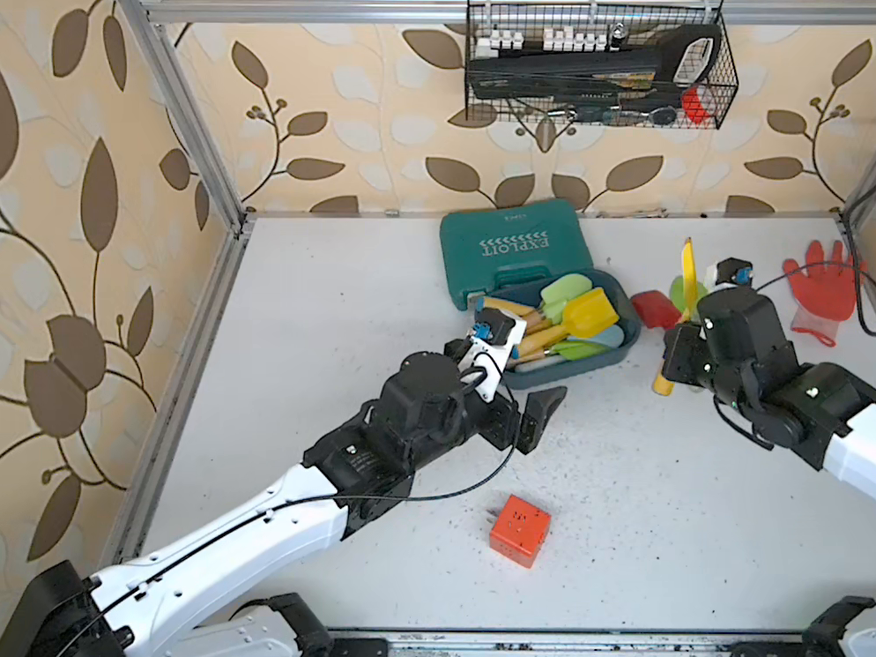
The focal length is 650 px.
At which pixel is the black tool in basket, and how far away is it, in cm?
(658, 65), 82.1 cm
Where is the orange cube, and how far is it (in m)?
(520, 532), 0.808 m
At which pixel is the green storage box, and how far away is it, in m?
(500, 251), 1.108 m
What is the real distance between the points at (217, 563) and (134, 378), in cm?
60.4
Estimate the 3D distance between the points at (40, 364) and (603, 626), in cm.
74.7
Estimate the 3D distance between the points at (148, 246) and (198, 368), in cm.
20.6
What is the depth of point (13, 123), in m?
0.73
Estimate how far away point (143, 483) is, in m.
0.96
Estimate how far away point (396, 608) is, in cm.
80.9
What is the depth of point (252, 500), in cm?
52.0
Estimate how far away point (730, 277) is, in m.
0.70
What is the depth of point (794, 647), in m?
0.77
